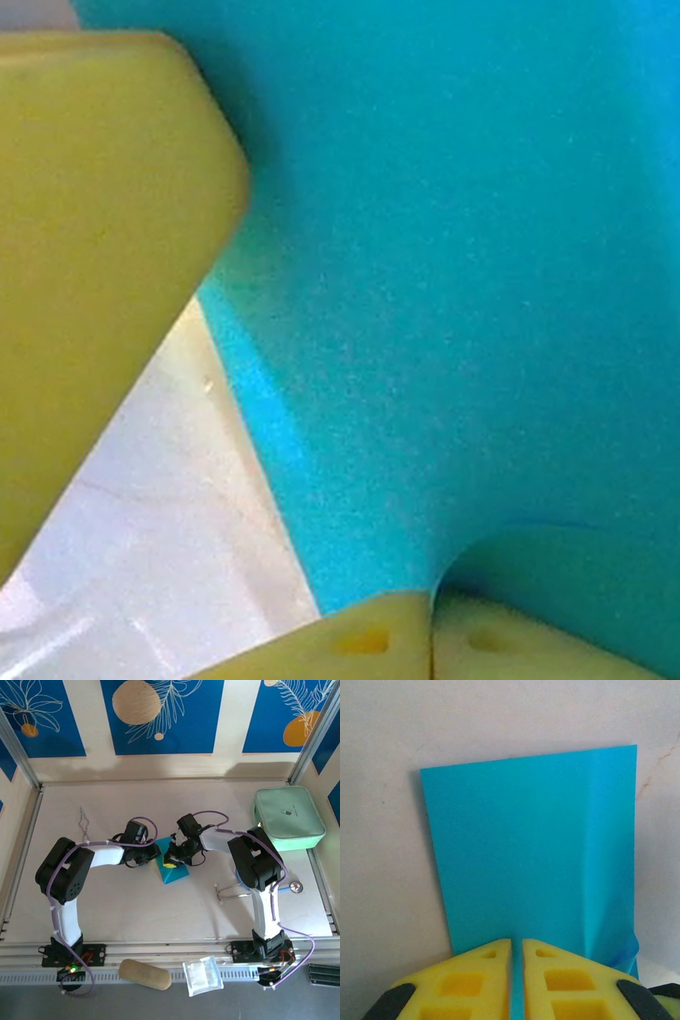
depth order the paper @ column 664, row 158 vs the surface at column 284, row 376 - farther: the surface at column 284, row 376
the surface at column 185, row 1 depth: 3.1 inches
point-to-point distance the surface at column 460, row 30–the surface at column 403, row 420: 1.5 inches
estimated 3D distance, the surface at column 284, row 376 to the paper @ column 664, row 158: 2.1 inches
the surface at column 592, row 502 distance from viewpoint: 2.7 inches
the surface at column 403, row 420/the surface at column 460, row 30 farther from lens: the surface at column 403, row 420
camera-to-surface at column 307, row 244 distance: 3.3 inches
